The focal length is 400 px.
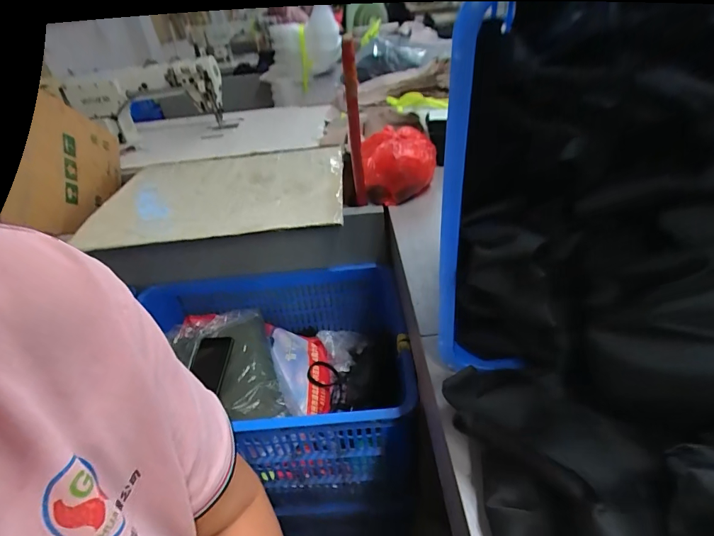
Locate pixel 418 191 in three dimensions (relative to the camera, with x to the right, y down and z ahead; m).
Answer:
(0.138, -0.169, 0.888)

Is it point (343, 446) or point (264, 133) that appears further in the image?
point (264, 133)

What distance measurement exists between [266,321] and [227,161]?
0.466 meters

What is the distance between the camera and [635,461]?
33.3 centimetres

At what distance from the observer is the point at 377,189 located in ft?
2.772

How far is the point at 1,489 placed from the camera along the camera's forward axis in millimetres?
161

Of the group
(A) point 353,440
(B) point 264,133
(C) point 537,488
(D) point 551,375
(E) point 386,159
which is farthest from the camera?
(B) point 264,133

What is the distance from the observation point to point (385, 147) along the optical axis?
842mm

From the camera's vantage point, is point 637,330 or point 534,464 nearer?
point 534,464

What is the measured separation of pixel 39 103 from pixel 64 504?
1.002 metres

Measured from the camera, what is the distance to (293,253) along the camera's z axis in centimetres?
89.7

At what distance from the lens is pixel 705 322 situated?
35.0 cm

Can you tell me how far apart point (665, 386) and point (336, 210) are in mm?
621

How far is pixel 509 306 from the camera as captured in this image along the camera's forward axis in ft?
1.327

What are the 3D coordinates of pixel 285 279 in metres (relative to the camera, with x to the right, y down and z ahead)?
(-0.169, 0.028, 0.950)

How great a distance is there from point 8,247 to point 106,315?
52 millimetres

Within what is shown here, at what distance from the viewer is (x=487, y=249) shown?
39.0 centimetres

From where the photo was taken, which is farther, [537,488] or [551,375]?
[551,375]

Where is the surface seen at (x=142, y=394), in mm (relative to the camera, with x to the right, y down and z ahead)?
(-122, 72, 226)

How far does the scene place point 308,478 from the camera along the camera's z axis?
2.486 ft

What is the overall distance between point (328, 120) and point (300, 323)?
2.206 ft

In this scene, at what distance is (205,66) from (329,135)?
1.578 feet

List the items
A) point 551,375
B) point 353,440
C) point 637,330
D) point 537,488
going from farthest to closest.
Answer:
1. point 353,440
2. point 551,375
3. point 637,330
4. point 537,488
